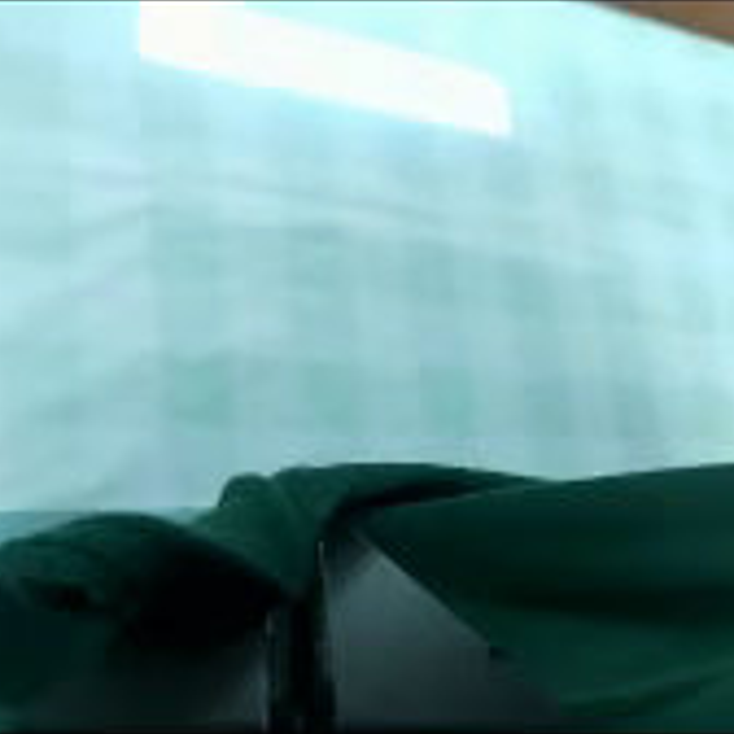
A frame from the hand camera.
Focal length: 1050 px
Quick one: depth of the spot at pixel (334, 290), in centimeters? 59.7
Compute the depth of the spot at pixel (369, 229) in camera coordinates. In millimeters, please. 628
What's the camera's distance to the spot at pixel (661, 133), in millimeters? 810
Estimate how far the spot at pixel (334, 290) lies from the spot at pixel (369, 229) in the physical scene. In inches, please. 2.1
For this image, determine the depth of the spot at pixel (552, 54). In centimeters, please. 76.8
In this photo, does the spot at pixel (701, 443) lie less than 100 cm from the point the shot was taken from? Yes.
